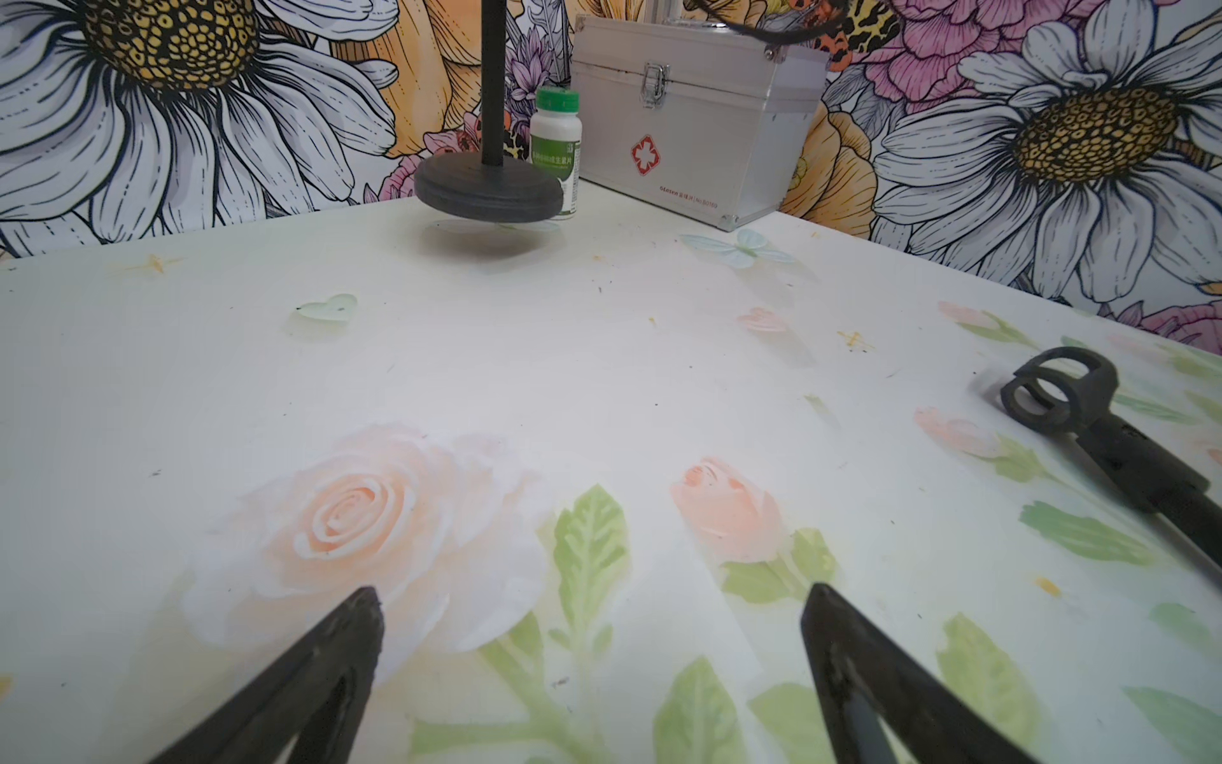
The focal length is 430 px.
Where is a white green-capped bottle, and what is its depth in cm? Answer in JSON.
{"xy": [554, 123], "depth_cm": 40.5}
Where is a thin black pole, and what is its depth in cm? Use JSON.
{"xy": [498, 136], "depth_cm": 33.0}
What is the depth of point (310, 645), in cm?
7.6
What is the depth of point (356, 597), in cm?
9.0
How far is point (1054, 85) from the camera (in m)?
0.421
